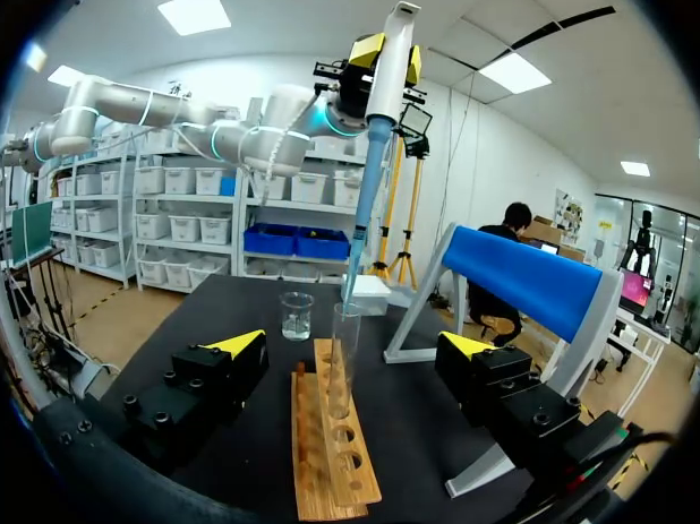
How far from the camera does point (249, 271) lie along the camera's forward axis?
80.46 inches

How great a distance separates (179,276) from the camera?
1757mm

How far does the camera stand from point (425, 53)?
1.568 m

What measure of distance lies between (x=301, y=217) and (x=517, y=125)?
325.9 centimetres

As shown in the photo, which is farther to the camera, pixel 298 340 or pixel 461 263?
pixel 298 340

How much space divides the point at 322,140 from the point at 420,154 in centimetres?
86.0

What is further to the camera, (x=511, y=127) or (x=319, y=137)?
(x=511, y=127)

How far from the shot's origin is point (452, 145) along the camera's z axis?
92.41 inches

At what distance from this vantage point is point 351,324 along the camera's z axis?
0.175 metres

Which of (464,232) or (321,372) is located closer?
(321,372)

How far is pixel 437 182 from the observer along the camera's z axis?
242.7 cm

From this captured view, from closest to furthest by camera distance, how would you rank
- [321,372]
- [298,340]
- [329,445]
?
[329,445], [321,372], [298,340]

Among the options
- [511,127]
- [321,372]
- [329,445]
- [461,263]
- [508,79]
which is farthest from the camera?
[511,127]

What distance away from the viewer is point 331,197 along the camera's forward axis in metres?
1.921

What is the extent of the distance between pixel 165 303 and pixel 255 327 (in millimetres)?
1926

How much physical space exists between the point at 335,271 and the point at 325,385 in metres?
2.107

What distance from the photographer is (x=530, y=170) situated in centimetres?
260.9

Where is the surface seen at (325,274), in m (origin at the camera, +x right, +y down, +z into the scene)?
(-0.233, 0.119, 2.285)

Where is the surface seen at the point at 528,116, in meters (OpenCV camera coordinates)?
(2.400, -1.933, 2.077)

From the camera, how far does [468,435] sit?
0.244m

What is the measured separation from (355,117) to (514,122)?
3.587m

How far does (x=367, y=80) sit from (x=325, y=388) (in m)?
0.347

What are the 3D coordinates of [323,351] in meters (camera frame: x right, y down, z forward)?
(-0.036, 0.121, 0.306)
